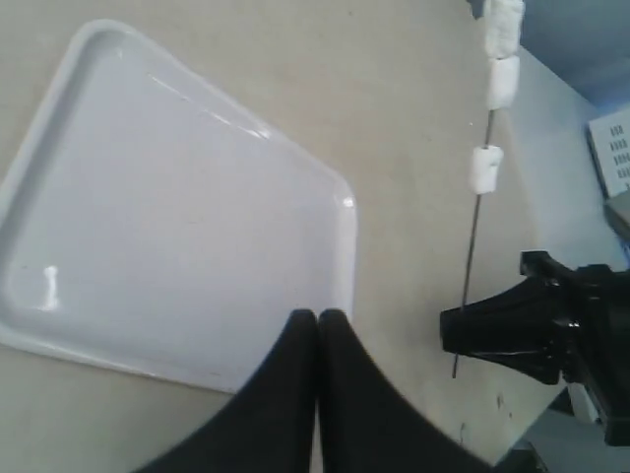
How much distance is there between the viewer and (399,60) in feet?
2.10

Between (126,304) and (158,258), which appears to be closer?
(126,304)

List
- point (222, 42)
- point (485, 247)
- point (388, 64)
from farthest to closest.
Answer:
point (485, 247) → point (388, 64) → point (222, 42)

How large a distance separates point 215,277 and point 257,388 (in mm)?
241

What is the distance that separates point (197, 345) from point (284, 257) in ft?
0.33

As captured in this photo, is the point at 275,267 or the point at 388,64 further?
the point at 388,64

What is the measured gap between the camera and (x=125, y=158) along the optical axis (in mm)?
293

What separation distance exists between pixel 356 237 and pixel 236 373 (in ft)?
0.60

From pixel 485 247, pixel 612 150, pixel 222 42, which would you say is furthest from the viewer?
pixel 612 150

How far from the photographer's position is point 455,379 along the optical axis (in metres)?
0.52

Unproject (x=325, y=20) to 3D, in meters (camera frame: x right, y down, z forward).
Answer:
(0.013, -0.209, 0.524)

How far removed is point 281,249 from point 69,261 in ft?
0.50

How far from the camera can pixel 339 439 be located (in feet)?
0.22

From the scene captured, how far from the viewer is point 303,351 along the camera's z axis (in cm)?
9.4

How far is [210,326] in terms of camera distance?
0.30 metres

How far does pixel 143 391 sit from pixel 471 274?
0.46m

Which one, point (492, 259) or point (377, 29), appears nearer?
point (377, 29)

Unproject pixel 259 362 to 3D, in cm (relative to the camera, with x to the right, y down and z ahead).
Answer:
(-3.6, 9.8, 32.3)

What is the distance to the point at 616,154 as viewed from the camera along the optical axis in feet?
4.61

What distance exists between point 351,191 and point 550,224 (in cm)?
63.4

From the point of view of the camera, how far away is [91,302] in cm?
25.4

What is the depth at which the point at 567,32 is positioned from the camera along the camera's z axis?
141.9 centimetres

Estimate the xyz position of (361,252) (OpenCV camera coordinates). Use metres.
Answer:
(0.045, 0.036, 0.452)
